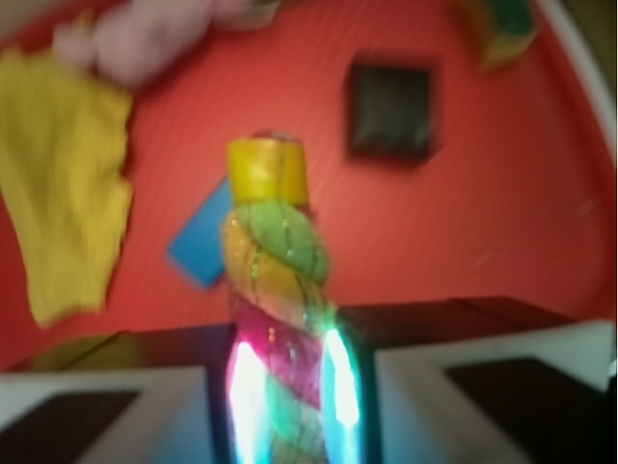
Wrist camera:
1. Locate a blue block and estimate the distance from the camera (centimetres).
<201, 246>, 16.2 cm
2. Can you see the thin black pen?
no
